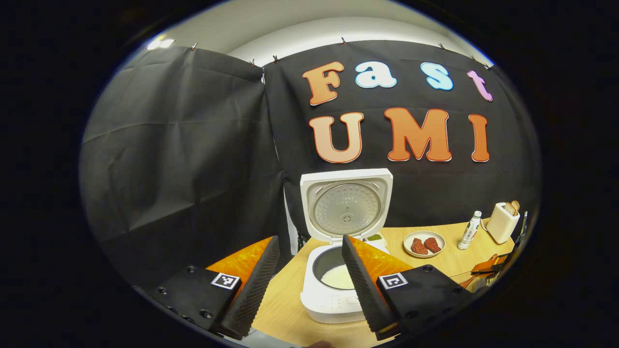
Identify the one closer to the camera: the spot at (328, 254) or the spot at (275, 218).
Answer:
the spot at (328, 254)
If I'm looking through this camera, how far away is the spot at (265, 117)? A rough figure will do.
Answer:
1.02 m
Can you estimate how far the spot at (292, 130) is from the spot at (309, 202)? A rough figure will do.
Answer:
0.77 m
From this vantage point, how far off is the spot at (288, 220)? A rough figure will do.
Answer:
1.22 m
